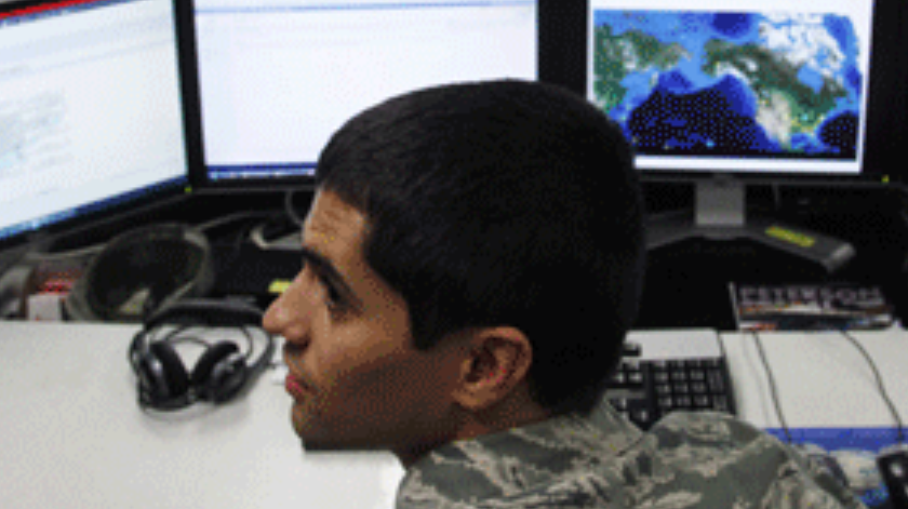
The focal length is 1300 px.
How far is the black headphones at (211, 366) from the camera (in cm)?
135.3
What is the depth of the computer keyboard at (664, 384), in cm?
135.8
